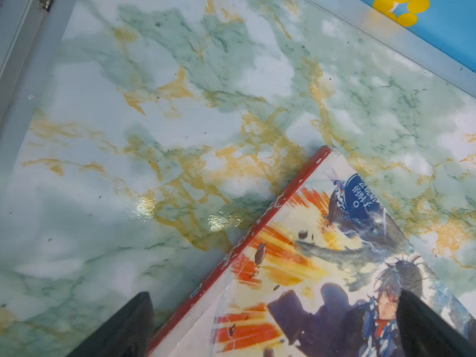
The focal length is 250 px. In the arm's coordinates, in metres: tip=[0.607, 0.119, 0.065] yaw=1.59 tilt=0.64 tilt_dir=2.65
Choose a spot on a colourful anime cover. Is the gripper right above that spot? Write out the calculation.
Colourful anime cover: pixel (284, 328)
Spot straight below the gripper: (247, 276)
Offset right in the image ~ 0.019 m
Offset up in the image ~ -0.026 m
Image right, in the arm's axes = (cos(yaw), sin(yaw)) = (cos(1.59), sin(1.59)) = (-0.019, 1.000)
Image up, in the arm's axes = (-sin(yaw), cos(yaw)) = (-1.000, -0.019)
Move = offset right * image right + offset up * image up = 0.019 * (-0.019, 1.000) + (-0.026) * (-1.000, -0.019) = (0.026, 0.019) m
Goal = tip + move = (0.607, 0.119) + (0.026, 0.019) = (0.633, 0.138) m
Length of the move = sqrt(0.026**2 + 0.019**2) = 0.032 m
Lined up (within 0.02 m)? 0.032 >= 0.02, so no
